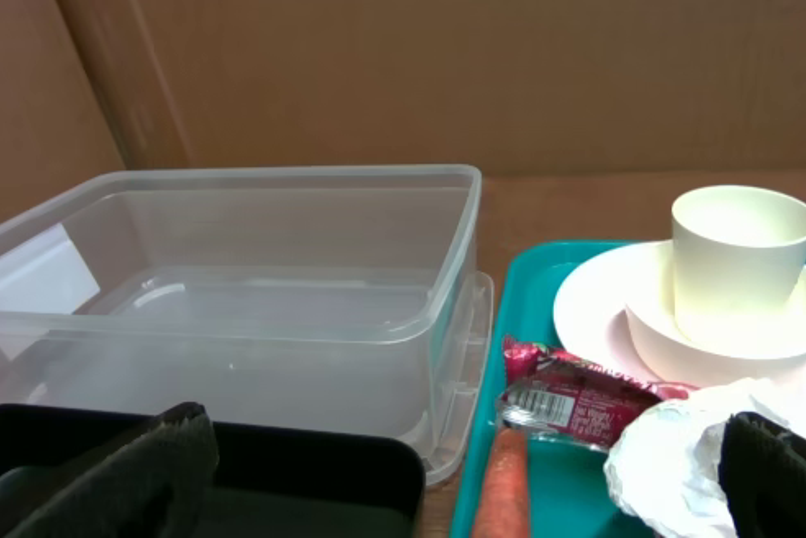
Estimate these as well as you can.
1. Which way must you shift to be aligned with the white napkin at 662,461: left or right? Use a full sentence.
In this image, the white napkin at 662,461 sits on the gripper's right.
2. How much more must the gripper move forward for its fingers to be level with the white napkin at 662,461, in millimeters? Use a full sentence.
Along the tool axis, the white napkin at 662,461 sits beyond the tool tip by 71 millimeters.
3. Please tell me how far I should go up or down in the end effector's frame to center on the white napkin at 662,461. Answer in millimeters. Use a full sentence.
The up/down offset of the white napkin at 662,461 from the tool axis, in the gripper's frame, is 88 millimeters down.
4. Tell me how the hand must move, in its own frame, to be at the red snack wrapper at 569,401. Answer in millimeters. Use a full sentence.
In the tool frame, the offset from the fingertips to the red snack wrapper at 569,401 is 48 millimeters to the right, 108 millimeters down and 126 millimeters forward.
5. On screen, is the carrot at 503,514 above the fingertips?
No.
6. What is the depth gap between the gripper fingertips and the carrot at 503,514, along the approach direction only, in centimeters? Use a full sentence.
Measured along the approach axis, the fingertips are short of the carrot at 503,514 by 8.4 centimeters.
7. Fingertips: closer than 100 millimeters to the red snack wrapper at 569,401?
no
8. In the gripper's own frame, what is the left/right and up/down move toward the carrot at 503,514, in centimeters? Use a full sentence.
Aligning the claw with the carrot at 503,514 in the tool frame takes 1.5 centimeters to the right and 13.3 centimeters down.
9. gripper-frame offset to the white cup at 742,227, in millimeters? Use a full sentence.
Measured from the fingertips in the gripper frame, the white cup at 742,227 lies 163 millimeters to the right, 58 millimeters down and 218 millimeters forward.
